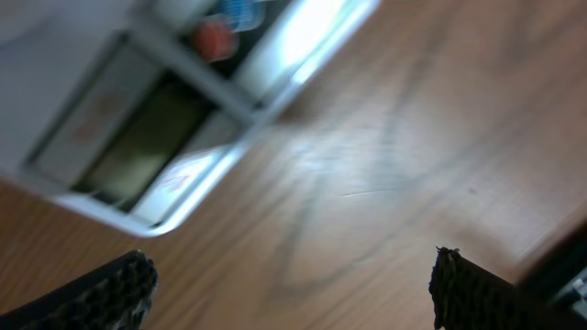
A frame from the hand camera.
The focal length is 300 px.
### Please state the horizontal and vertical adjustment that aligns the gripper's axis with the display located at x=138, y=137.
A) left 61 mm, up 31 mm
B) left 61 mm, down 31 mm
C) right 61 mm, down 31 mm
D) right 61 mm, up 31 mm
A)

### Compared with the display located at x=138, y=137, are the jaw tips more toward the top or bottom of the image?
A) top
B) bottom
B)

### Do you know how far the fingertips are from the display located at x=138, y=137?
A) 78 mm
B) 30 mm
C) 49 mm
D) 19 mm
A)

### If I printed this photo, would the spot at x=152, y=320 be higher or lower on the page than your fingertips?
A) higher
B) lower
B)

